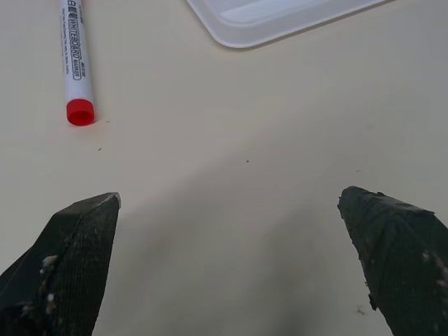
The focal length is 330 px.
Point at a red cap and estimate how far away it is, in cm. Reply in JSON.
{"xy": [80, 109], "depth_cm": 16.5}
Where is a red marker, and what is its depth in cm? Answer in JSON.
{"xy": [76, 68], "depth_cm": 18.2}
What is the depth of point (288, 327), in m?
0.118
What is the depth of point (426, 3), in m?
0.222
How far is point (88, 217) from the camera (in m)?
0.077
